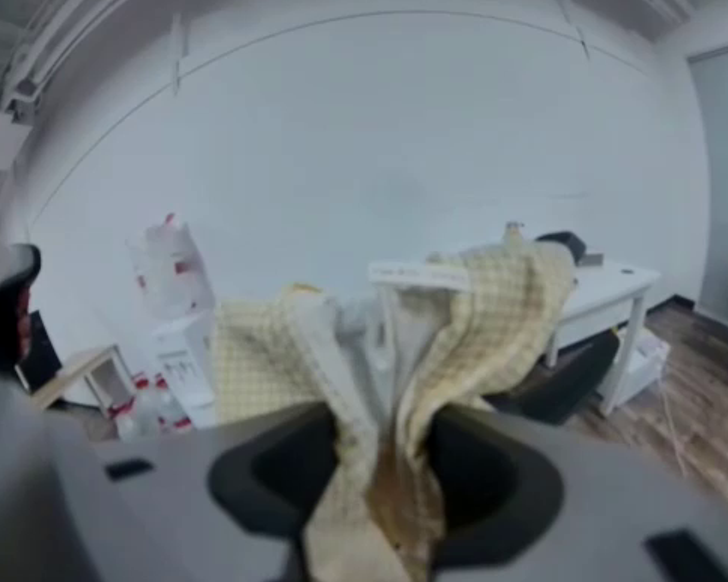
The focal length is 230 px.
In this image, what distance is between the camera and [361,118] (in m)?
0.88

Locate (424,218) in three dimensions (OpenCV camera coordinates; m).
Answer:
(0.281, -0.338, 1.003)

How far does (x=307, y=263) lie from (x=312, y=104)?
75.3 centimetres

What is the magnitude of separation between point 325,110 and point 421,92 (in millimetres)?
451

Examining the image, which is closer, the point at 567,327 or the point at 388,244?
the point at 388,244

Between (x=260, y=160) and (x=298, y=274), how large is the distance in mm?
577

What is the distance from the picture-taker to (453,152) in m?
0.91

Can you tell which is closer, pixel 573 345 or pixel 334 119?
pixel 334 119

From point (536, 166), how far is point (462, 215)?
51.0cm

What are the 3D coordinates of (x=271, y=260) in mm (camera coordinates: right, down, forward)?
(-457, -148, 1081)

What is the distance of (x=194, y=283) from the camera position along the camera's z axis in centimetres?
105.7

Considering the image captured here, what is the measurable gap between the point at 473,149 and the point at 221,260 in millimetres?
1362

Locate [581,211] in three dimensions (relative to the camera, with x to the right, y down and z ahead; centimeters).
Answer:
(124.1, -46.8, 93.1)

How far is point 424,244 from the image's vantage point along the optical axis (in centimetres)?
103.8

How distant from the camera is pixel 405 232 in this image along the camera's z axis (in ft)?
3.37

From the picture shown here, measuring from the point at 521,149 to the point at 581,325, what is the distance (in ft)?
4.12

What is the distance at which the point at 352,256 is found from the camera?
1065 mm

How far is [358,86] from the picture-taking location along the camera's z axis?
82.7 centimetres

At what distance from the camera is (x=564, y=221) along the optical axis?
959 millimetres

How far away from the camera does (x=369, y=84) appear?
2.702 ft

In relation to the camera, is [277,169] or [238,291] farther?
[238,291]
